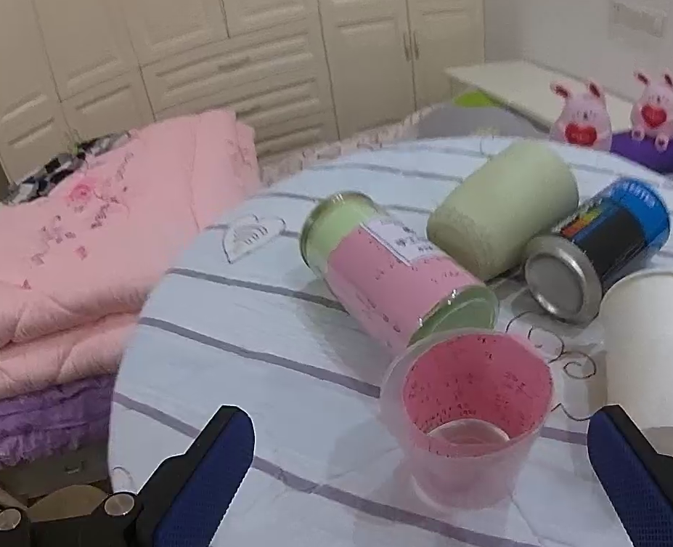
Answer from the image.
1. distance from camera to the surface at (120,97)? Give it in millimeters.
Close to 1677 mm.
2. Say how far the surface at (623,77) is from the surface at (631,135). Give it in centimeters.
Estimated: 67.4 cm.
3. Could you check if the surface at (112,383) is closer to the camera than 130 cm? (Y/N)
Y
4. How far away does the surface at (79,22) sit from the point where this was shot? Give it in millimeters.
It's about 1434 mm away.
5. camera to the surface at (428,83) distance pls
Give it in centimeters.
Estimated at 200.6 cm.
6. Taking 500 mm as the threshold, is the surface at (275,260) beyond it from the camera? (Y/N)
N
